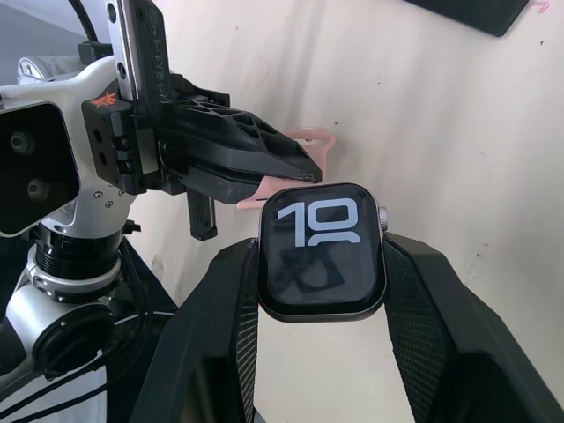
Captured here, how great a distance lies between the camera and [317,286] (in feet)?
0.290

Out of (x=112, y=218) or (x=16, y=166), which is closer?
(x=16, y=166)

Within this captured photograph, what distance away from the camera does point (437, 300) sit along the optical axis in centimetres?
6.4

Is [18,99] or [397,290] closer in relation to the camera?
[397,290]

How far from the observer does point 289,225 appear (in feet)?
0.321

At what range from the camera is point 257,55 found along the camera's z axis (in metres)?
0.311

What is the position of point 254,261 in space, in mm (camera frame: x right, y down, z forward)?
(-7, 13, 90)

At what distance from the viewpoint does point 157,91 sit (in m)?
0.127

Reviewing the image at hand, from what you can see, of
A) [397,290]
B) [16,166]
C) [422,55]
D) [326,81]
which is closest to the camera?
[397,290]

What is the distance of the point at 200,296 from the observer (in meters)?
0.071

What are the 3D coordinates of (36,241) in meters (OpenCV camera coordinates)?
(-0.167, 0.022, 0.237)

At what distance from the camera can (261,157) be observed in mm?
106

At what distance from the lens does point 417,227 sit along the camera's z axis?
0.564ft

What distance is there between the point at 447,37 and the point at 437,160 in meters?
0.062

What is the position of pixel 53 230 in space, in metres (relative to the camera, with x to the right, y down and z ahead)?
(-0.148, 0.014, 0.226)

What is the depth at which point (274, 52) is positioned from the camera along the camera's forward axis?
291 mm

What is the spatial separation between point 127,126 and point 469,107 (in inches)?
5.74

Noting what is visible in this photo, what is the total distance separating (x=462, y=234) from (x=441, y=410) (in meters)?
0.108

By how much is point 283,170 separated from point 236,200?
21 millimetres

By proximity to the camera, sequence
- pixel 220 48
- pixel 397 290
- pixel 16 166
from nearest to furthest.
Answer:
pixel 397 290 → pixel 16 166 → pixel 220 48

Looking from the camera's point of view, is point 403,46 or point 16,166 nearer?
point 16,166

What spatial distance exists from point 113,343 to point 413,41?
31.1 cm

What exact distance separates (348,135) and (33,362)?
0.886 feet
